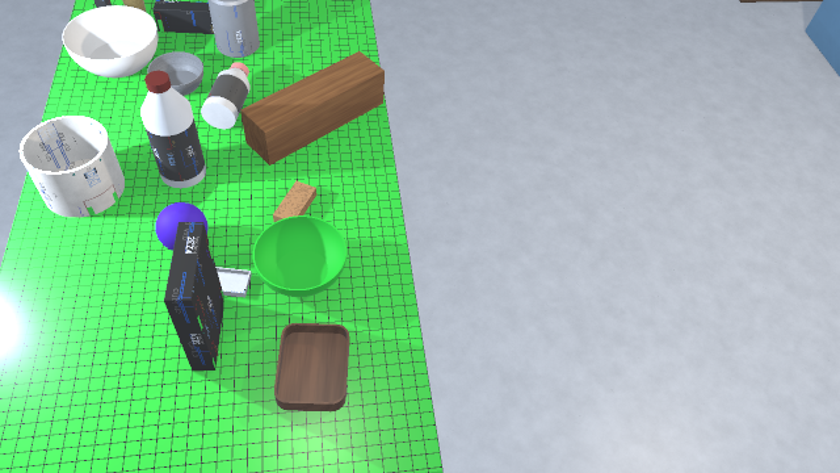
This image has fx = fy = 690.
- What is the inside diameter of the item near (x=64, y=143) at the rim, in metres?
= 0.102
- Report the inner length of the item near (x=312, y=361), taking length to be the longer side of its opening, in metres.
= 0.101
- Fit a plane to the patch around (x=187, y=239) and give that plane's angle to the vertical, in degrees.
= 90
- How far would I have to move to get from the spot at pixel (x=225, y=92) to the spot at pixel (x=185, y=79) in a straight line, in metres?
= 0.128
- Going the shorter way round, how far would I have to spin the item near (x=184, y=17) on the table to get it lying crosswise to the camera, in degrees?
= 1
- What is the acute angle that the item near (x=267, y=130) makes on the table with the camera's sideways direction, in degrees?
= 43
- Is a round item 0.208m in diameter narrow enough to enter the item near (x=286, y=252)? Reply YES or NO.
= NO.
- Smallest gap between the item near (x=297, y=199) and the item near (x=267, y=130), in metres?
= 0.061
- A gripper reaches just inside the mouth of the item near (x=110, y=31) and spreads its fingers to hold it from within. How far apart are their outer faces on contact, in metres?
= 0.142
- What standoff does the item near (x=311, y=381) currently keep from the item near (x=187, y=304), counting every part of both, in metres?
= 0.076
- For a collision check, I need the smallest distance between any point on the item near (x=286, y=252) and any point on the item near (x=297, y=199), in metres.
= 0.020
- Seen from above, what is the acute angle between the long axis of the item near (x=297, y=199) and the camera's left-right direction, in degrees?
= 69
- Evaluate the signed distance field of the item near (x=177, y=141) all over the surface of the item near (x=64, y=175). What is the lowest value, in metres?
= 0.050
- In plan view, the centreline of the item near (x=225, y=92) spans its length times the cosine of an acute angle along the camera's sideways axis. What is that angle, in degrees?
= 82
